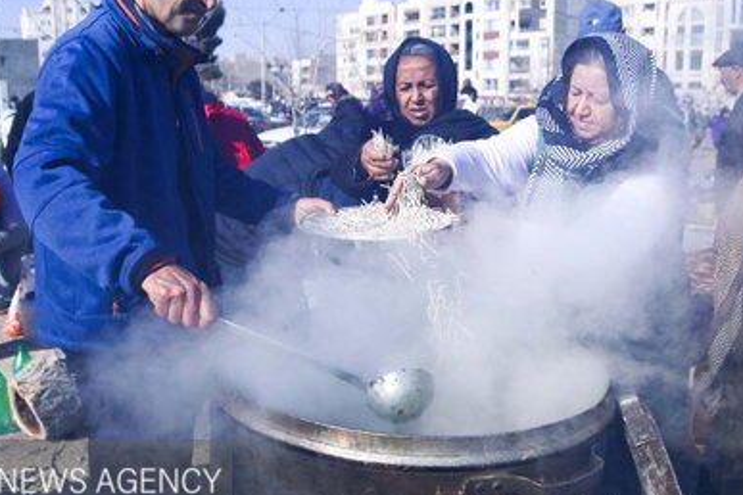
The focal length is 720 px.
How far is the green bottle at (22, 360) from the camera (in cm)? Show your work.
Endpoints: (23, 340), (13, 376)
True size ≈ 22.5 cm
Apparent size = √((23 − 13)² + (376 − 340)²) = 37 px
Depth = focal length × true size / apparent size = 720 × 22.5 / 37 = 437.8 cm
